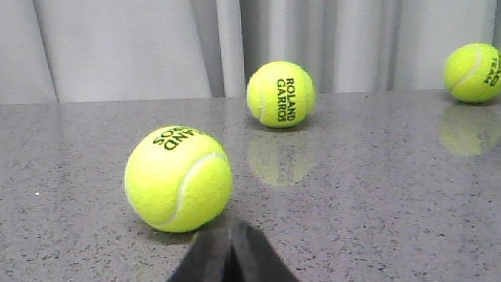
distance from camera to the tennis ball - 0.298 m
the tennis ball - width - 0.067 m
